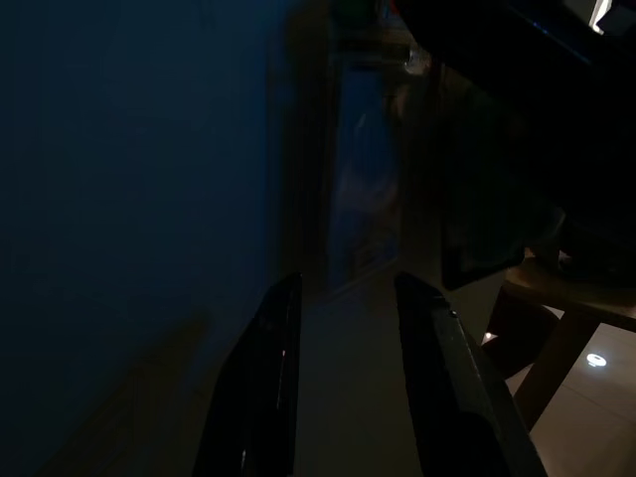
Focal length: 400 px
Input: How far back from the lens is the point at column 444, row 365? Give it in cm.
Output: Approximately 7.2 centimetres
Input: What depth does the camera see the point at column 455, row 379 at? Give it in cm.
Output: Approximately 6.9 centimetres
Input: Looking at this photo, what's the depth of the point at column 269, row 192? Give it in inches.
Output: Approximately 5.2 inches
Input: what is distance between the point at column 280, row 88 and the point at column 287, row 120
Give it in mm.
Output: Approximately 10 millimetres
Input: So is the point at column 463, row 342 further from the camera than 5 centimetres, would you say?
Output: Yep
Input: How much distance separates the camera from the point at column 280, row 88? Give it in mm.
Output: Approximately 122 millimetres
